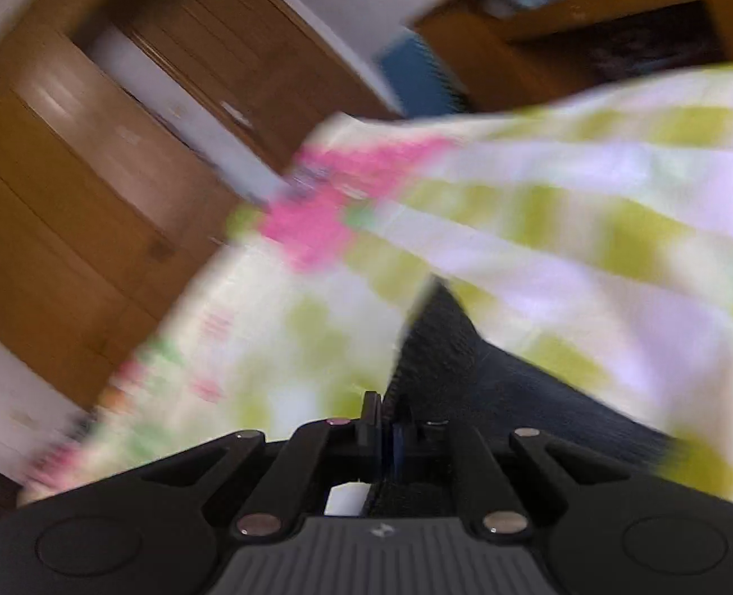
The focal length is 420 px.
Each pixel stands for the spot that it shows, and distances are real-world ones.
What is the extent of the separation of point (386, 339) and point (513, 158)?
22.1 centimetres

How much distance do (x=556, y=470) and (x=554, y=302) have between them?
192 millimetres

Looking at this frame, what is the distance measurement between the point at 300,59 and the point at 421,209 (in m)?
2.43

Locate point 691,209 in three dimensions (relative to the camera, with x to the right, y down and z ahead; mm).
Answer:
(185, -52, 183)

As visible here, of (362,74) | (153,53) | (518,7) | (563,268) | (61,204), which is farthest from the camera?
(362,74)

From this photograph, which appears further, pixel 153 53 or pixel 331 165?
pixel 153 53

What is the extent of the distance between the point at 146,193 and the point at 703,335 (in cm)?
222.9

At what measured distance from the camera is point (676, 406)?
14.6cm

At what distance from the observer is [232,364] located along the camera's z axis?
56.8 centimetres

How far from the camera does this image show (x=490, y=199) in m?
0.37

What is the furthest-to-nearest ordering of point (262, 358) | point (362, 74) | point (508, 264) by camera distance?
point (362, 74), point (262, 358), point (508, 264)

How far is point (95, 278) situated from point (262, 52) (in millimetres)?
1675

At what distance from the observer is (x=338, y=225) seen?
0.63m

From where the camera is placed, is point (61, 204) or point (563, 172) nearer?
point (563, 172)

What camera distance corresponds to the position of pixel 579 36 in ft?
3.09

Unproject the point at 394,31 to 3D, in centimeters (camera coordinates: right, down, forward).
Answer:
(14.0, -145.7, 196.6)

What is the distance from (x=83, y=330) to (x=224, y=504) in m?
2.47

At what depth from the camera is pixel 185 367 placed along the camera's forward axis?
2.426 feet

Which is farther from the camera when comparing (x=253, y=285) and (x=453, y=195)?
(x=253, y=285)

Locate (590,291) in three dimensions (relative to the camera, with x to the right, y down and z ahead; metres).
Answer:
(0.132, -0.004, 0.223)

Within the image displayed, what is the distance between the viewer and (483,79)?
1.13m

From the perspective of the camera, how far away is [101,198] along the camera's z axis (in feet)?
5.95

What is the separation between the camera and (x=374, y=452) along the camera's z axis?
0.09 meters
